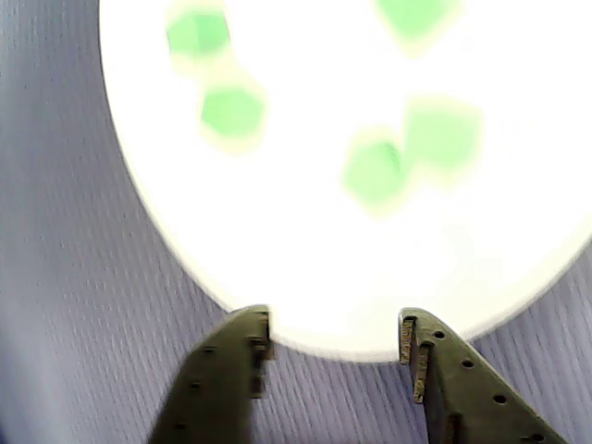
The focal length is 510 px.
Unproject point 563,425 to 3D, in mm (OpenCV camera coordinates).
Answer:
(100, 90, 182)

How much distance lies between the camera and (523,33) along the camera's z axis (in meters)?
0.170

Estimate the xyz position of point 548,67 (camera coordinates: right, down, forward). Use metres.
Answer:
(0.082, -0.057, 0.168)

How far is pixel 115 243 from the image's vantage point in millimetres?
269

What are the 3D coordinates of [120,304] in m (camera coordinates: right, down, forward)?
(-0.126, 0.051, 0.275)

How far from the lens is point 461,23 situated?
18.2 cm

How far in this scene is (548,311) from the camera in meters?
0.184

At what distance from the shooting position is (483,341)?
20.0 cm

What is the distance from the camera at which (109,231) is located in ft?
0.884

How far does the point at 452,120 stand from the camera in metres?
0.194

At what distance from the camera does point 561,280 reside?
179 mm

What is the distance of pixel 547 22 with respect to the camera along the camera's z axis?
162mm
